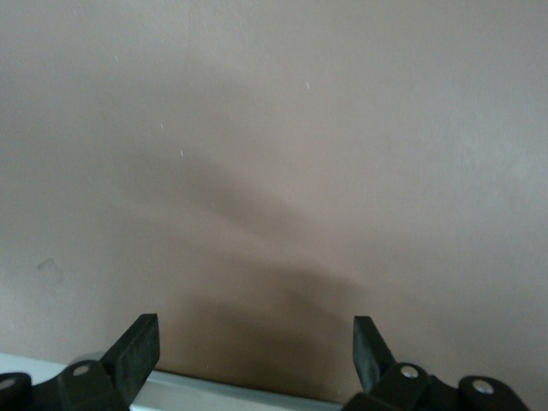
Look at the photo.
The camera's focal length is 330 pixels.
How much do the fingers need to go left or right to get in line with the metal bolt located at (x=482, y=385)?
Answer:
Right: 7.0 centimetres.
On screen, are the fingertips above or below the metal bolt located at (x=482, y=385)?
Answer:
Above.
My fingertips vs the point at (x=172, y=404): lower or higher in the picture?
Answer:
Higher.
